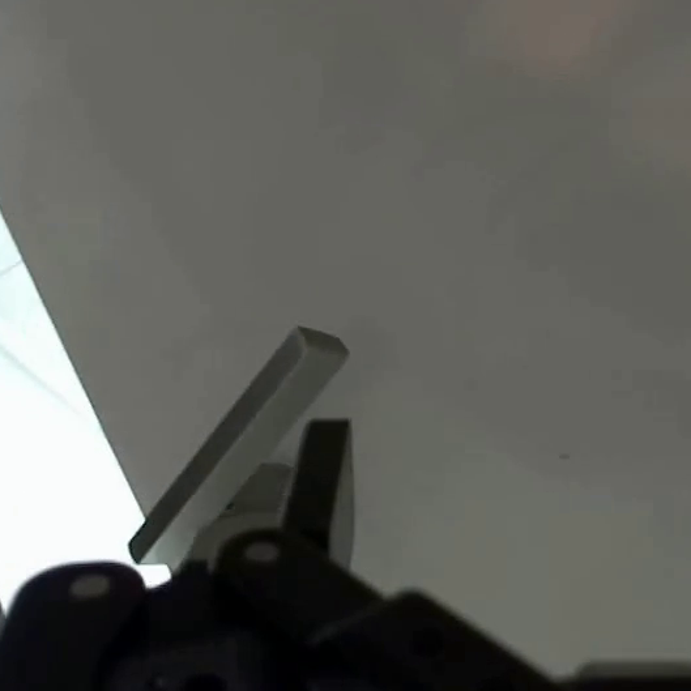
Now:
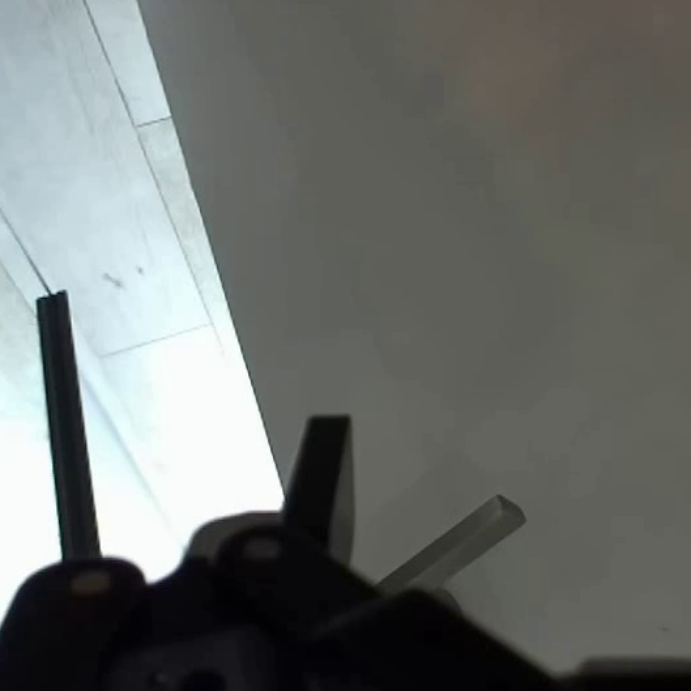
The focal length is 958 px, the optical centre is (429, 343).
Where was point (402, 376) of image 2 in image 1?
[186, 213]
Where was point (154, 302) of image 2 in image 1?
hidden
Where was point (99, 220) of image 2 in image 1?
out of view
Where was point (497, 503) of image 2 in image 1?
[301, 337]
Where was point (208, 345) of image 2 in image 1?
hidden
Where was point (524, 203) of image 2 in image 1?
out of view
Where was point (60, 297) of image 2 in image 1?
out of view
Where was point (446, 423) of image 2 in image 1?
[247, 259]
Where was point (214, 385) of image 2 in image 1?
hidden
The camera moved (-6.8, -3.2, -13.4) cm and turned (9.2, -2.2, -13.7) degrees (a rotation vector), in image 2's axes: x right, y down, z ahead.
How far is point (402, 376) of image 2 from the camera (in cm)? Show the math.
In image 1: (186, 213)
Lens distortion: small
With the camera's turn undone = (186, 213) rotated by (-9.2, 2.2, 13.7) degrees = (246, 318)
Shift in x = 246 - 402 = -156 px
Pixels from centre = 246 - 429 = -183 px
Depth = (focal length * move right - pixels from centre * move ahead) / shift = (958 * (-6.8) - (-183) * (-13.4)) / (-156) = (-6514.4 - 2452.2) / (-156) = -8966.6 / (-156) = 57.5 cm
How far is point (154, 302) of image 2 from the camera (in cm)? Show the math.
In image 1: hidden, so can't triangulate
Depth ~ 164.8 cm
